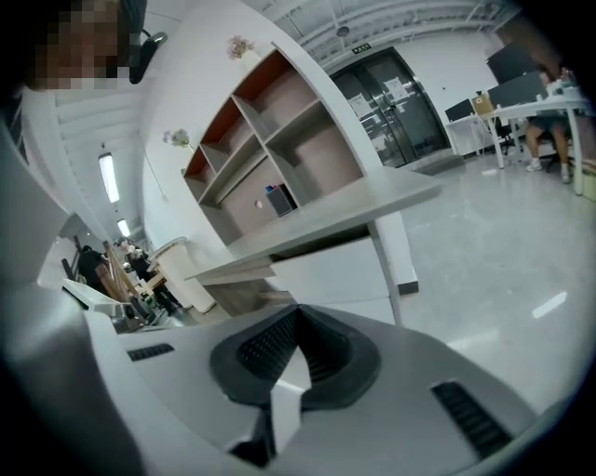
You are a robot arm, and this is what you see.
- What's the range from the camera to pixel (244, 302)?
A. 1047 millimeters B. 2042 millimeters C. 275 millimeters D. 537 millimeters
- D
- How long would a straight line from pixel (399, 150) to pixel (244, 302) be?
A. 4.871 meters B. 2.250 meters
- B
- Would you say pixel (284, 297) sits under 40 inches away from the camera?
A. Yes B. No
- A
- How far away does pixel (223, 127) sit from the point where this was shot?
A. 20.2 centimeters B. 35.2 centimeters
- B
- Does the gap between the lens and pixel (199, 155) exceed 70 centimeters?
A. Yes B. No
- B
